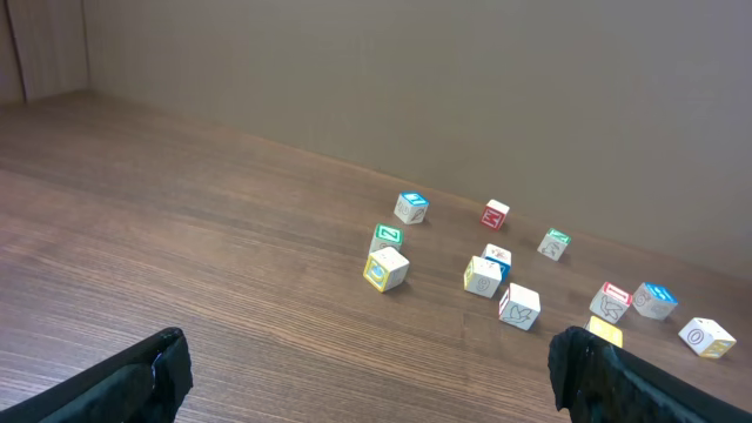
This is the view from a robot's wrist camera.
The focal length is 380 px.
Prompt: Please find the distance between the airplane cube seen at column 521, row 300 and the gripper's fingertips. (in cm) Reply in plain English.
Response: The airplane cube seen at column 521, row 300 sits 31.8 centimetres from the gripper's fingertips.

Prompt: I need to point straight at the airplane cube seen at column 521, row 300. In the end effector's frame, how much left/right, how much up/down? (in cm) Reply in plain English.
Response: The sideways and vertical offset from the gripper's axis to the airplane cube seen at column 521, row 300 is 14.2 centimetres to the right and 17.0 centimetres down.

